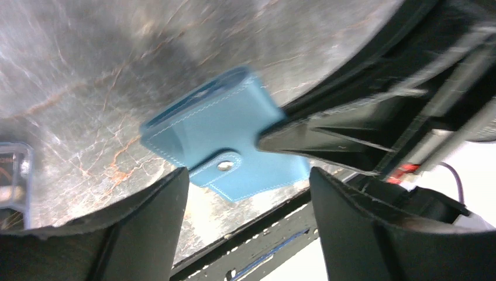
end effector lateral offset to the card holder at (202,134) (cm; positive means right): -2.7
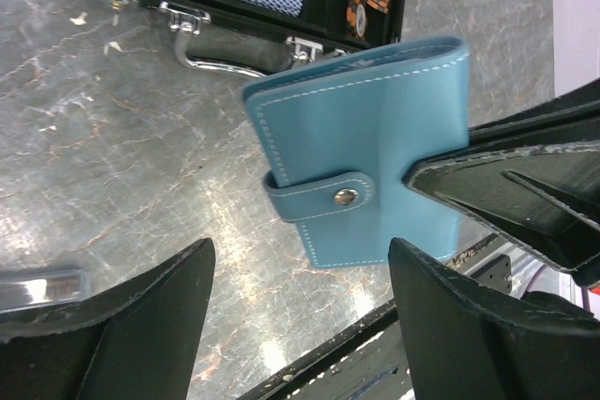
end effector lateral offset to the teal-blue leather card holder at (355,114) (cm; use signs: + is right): +2.0
